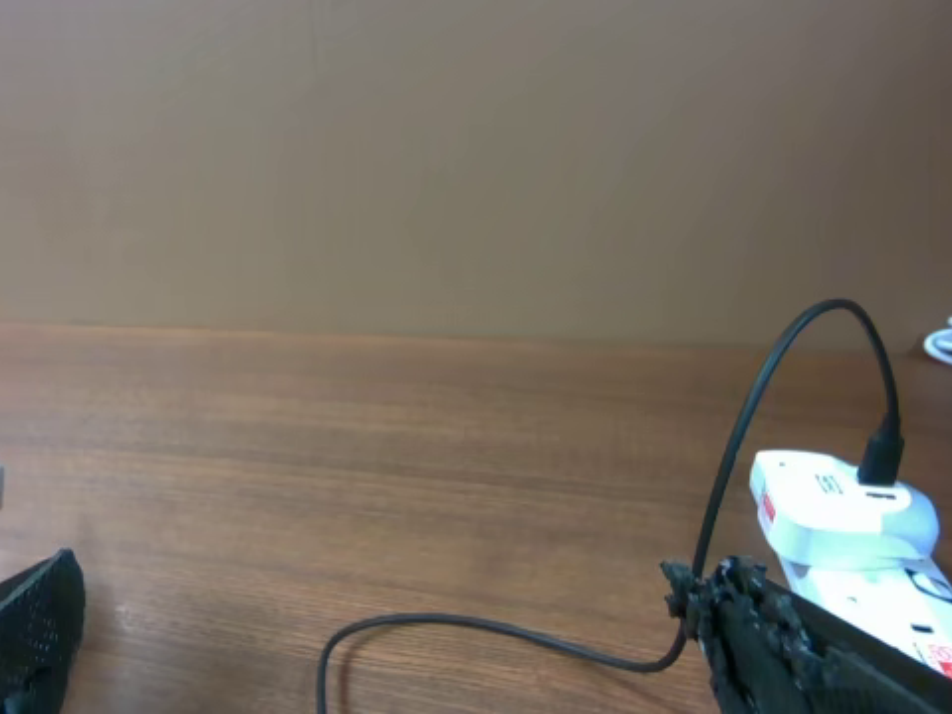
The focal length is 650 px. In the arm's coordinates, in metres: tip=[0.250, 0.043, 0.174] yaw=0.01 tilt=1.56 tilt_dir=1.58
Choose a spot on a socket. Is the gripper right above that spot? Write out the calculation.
Socket: at (847, 520)
Spot straight below the gripper: below the picture
Gap right in the picture ≈ 0.203 m
Gap up in the picture ≈ 0.164 m
Picture right, in the arm's axes = (cos(yaw), sin(yaw)) = (cos(0.01), sin(0.01)) = (1.000, 0.010)
Picture up, in the arm's axes = (-sin(yaw), cos(yaw)) = (-0.010, 1.000)
Move = gap right · picture right + gap up · picture up = 0.203 · (1.000, 0.010) + 0.164 · (-0.010, 1.000) = (0.201, 0.166) m
Target = tip + move = (0.250, 0.043) + (0.201, 0.166) = (0.451, 0.209) m
Length of the move = √(0.201² + 0.166²) = 0.261 m
Lined up (within 0.02 m)? 0.261 ≥ 0.02, so no
